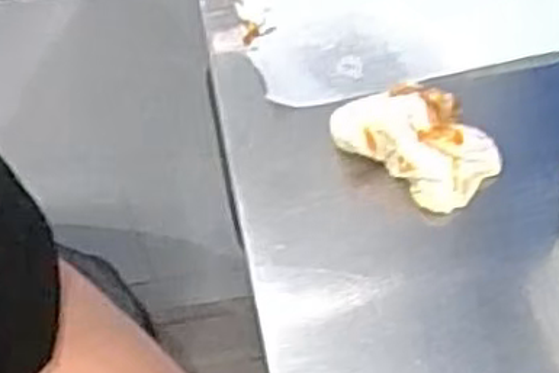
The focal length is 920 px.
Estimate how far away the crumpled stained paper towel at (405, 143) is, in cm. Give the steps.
Edge pixels: (340, 106), (470, 202)
True size ≈ 11.4 cm
Size in pixels = √((470 − 340)² + (202 − 106)²) = 162 px
Depth = focal length × true size / size in pixels = 920 × 11.4 / 162 = 64.7 cm
